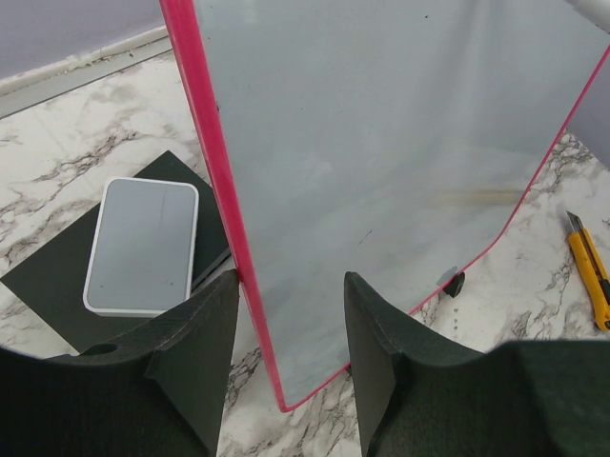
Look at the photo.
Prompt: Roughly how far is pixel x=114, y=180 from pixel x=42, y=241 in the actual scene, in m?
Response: 0.102

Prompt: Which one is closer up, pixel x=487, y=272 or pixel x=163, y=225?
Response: pixel x=163, y=225

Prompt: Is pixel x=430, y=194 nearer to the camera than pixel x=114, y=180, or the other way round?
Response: pixel x=430, y=194

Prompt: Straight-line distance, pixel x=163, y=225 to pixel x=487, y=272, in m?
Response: 0.357

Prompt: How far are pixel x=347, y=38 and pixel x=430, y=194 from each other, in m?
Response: 0.127

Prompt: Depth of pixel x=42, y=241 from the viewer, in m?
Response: 0.317

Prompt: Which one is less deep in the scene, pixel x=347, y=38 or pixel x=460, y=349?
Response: pixel x=460, y=349

